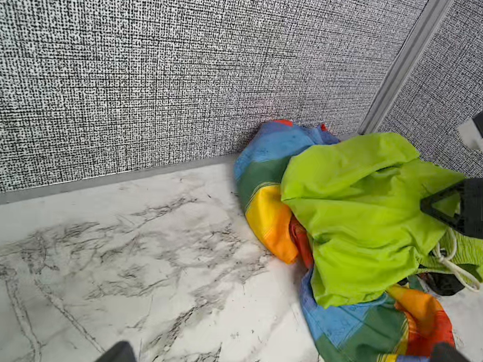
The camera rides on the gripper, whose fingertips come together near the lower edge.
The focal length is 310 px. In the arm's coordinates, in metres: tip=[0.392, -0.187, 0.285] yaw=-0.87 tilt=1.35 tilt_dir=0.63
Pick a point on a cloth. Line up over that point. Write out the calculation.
Cloth: at (356, 186)
Going straight down, the gripper lands: below the image
Gap right in the image ≈ 0.184 m
Gap up in the image ≈ 0.319 m
Image right, in the arm's axes = (cos(yaw), sin(yaw)) = (cos(-0.87), sin(-0.87)) = (0.645, -0.764)
Image up, in the arm's axes = (-sin(yaw), cos(yaw)) = (0.764, 0.645)
Move = gap right × image right + gap up × image up = 0.184 × (0.645, -0.764) + 0.319 × (0.764, 0.645) = (0.362, 0.065) m
Target = tip + move = (0.392, -0.187) + (0.362, 0.065) = (0.754, -0.122) m
Distance to move = √(0.362² + 0.065²) = 0.368 m
Lined up before the move (within 0.02 m)? 0.368 ≥ 0.02, so no
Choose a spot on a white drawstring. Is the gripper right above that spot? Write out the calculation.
White drawstring: at (459, 272)
Going straight down, the gripper lands: below the image
Gap right in the image ≈ 0.330 m
Gap up in the image ≈ 0.213 m
Image right, in the arm's axes = (cos(yaw), sin(yaw)) = (cos(-0.87), sin(-0.87)) = (0.645, -0.764)
Image up, in the arm's axes = (-sin(yaw), cos(yaw)) = (0.764, 0.645)
Move = gap right × image right + gap up × image up = 0.330 × (0.645, -0.764) + 0.213 × (0.764, 0.645) = (0.376, -0.115) m
Target = tip + move = (0.392, -0.187) + (0.376, -0.115) = (0.768, -0.302) m
Distance to move = √(0.376² + (-0.115)²) = 0.393 m
Lined up (within 0.02 m)? 0.393 ≥ 0.02, so no
